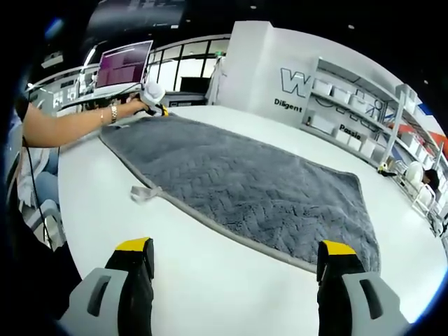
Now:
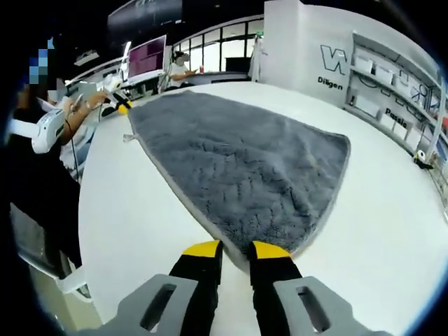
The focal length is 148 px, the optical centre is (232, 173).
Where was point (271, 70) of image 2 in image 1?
[228, 92]
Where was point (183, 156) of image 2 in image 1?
[287, 229]
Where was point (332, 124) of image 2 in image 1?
[325, 157]
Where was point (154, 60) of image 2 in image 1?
[131, 71]
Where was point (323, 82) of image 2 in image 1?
[279, 104]
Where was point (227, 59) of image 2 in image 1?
[182, 78]
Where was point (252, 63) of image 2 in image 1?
[211, 84]
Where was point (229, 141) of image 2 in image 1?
[302, 199]
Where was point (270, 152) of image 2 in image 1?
[332, 204]
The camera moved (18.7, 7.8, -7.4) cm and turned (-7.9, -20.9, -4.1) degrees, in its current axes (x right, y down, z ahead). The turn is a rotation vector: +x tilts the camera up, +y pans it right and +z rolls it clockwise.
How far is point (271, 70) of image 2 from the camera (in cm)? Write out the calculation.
Same point in image 1: (228, 92)
Lens distortion: too large to triangulate
Depth ≈ 218.6 cm
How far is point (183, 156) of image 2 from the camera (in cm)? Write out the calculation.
Same point in image 1: (287, 229)
Lens distortion: too large to triangulate
Depth ≈ 20.8 cm
